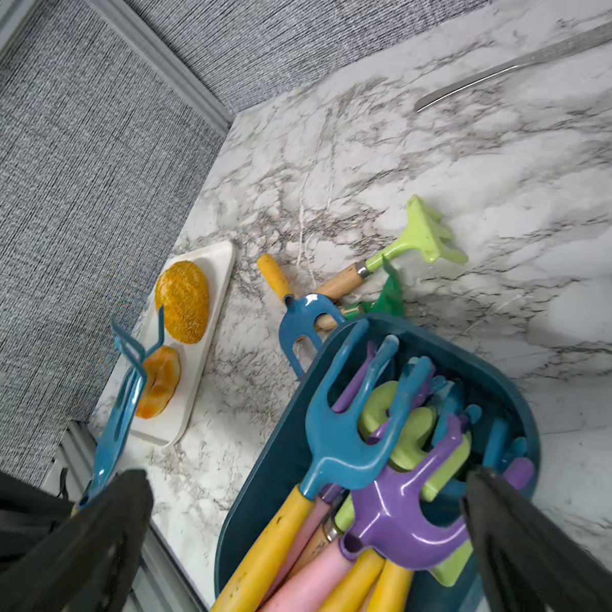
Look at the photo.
Input: Would nudging the yellow handle at column 246, row 589 a little to the right in the camera's view make the gap between the yellow handle at column 246, row 589 and the gripper larger or smaller?
Output: Smaller.
Input: Is the gripper's horizontal pixel coordinate larger or smaller than the yellow handle at column 246, row 589's, when x is measured from the right edge of the camera image?
Output: Smaller.
